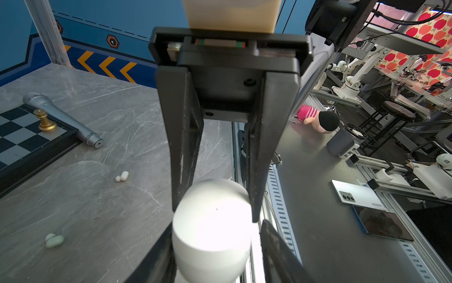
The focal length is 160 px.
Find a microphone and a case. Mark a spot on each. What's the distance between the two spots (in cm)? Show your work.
Microphone: pixel (64, 119), depth: about 39.5 cm
Case: pixel (212, 228), depth: about 7.2 cm
Offset across the image: about 39.5 cm
Depth offset = 39.5 - 7.2 = 32.3 cm
Straight-line distance = sqrt(offset across the image^2 + depth offset^2) = sqrt(39.5^2 + 32.3^2) = 51.0 cm
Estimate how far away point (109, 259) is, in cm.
27.1
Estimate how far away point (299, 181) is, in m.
0.50
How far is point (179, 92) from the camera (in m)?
0.09
